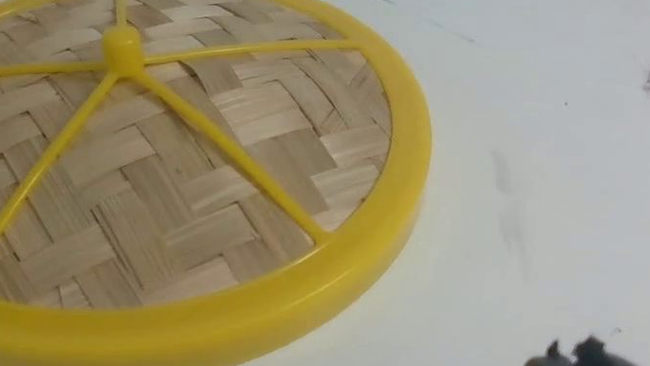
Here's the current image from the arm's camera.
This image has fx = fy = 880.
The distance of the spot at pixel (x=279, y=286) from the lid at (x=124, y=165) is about 67 mm.
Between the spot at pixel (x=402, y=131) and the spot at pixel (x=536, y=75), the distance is 89 mm.
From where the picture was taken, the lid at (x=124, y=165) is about 282 mm away.
